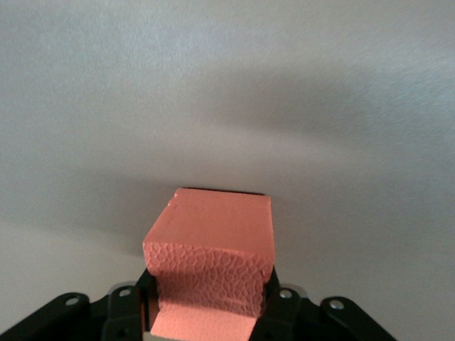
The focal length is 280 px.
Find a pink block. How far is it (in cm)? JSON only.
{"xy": [209, 252], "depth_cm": 12.5}
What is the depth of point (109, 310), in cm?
10.3
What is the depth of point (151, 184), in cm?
18.4
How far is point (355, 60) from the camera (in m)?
0.149
